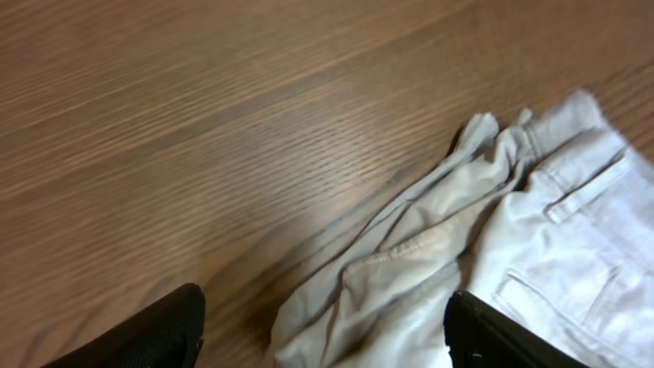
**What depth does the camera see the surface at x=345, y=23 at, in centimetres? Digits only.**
26.2

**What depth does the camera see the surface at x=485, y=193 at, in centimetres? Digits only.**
23.9

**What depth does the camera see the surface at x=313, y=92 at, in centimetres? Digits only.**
25.2

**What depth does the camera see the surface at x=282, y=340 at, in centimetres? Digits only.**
22.1

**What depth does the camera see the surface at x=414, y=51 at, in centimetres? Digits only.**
26.4

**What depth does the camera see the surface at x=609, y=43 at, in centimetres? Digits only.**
28.1

